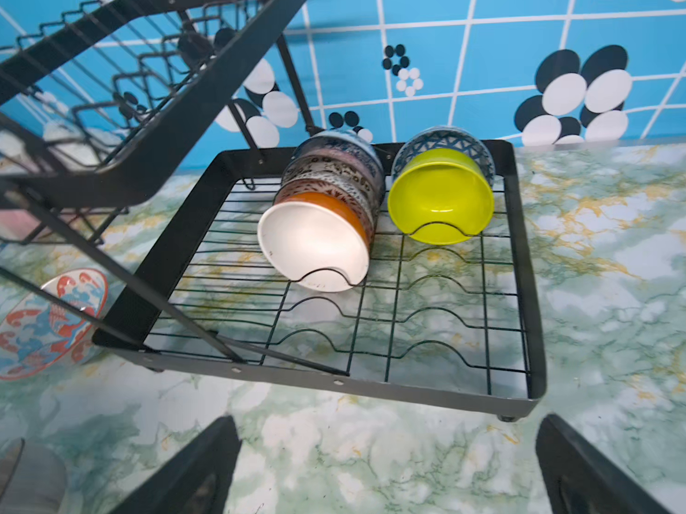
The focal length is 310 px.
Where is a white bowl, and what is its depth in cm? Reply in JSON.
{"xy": [306, 240], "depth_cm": 36.4}
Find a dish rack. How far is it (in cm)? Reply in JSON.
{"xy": [433, 336], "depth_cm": 32.1}
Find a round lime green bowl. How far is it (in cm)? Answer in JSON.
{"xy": [439, 195], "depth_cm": 37.3}
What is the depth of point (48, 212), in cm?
13.6
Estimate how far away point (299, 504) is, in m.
0.256
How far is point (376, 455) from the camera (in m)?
0.270
